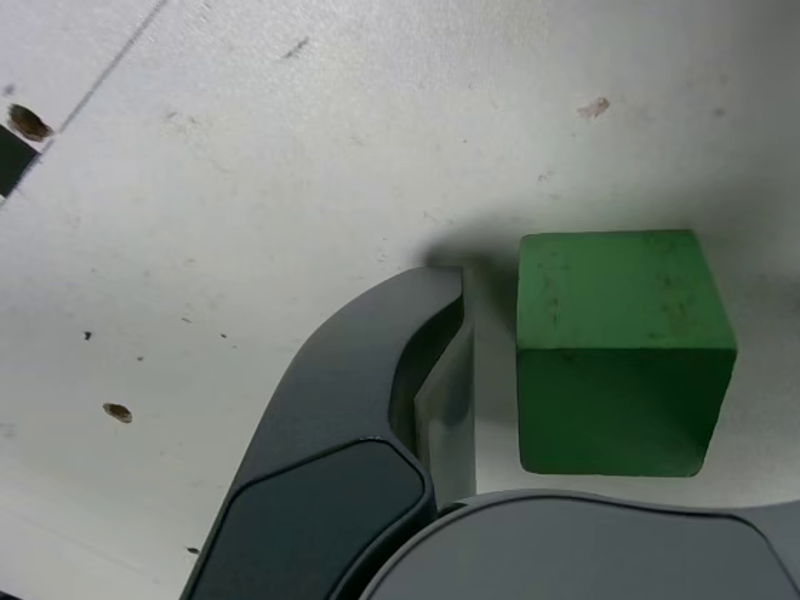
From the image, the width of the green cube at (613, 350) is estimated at 3.7 centimetres.
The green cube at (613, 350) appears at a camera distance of 9.7 centimetres.
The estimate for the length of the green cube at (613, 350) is 5.3 centimetres.
